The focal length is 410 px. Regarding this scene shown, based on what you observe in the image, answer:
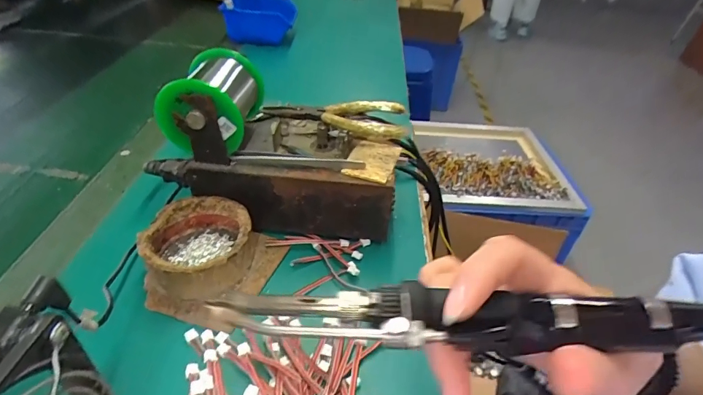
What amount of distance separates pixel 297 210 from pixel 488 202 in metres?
0.797

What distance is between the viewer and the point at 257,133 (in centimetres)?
39.2

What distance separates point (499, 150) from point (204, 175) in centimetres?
117.8

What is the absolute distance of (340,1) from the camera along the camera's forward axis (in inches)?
40.67

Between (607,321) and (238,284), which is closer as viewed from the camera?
(607,321)

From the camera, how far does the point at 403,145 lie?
1.277ft

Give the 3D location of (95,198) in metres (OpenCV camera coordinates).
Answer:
(-0.253, 0.001, 0.407)

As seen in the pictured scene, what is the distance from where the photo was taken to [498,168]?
115.9cm

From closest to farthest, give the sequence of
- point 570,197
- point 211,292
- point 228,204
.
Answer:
point 211,292, point 228,204, point 570,197

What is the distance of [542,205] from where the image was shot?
1.066 m

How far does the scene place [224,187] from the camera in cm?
35.7

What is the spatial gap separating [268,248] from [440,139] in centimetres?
104.9

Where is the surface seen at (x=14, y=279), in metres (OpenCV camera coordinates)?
(-0.255, 0.062, 0.311)

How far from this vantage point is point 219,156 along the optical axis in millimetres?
348

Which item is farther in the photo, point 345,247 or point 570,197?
point 570,197

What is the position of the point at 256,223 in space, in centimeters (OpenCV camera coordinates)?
(-8.8, 2.4, 38.0)

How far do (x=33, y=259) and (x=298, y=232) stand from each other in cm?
21.0

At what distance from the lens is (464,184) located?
108.8 cm

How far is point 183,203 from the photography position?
1.154 ft

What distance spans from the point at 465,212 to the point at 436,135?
0.388m

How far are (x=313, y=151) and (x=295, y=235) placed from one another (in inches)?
3.15

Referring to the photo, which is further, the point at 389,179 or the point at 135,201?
the point at 135,201

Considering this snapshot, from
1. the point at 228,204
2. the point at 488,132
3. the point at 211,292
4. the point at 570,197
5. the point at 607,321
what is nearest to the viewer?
the point at 607,321
